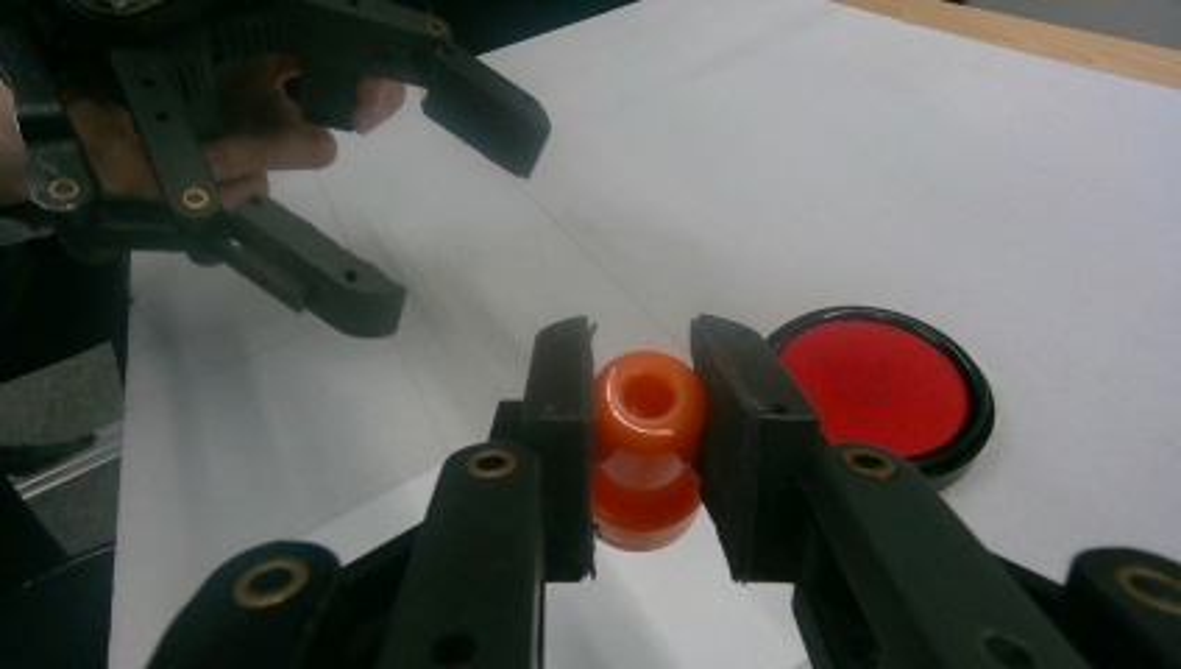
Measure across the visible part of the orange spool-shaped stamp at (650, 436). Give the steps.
Real size ≈ 3.2 cm
Edge pixels: (650, 352), (650, 547)
Size in pixels = 547 − 352 = 195 px
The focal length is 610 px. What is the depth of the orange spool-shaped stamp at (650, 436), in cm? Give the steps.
Distance from the camera = focal length × real size ÷ size in pixels = 610 × 3.2 ÷ 195 = 10.0 cm
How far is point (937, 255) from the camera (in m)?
0.242
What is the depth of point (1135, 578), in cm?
5.5
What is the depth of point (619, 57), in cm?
42.6
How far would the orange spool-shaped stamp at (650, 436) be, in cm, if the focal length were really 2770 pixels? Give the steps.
Distance from the camera = focal length × real size ÷ size in pixels = 2770 × 3.2 ÷ 195 = 45.5 cm
